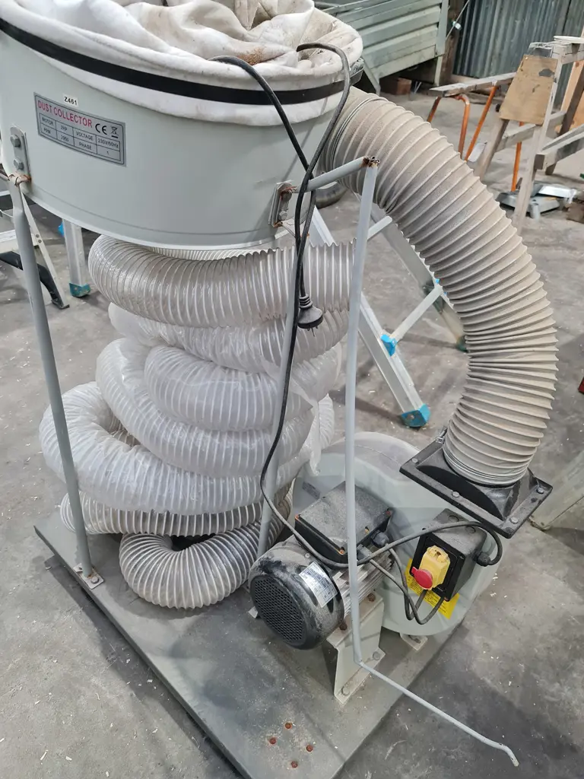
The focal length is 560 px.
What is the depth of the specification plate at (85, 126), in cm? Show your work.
Endpoints: (35, 116), (125, 146)
Physical size ~ 10.9 cm
Size in pixels = sqrt((125 - 35)**2 + (146 - 116)**2) = 95 px
Depth = focal length * physical size / size in pixels = 560 * 10.9 / 95 = 64.3 cm
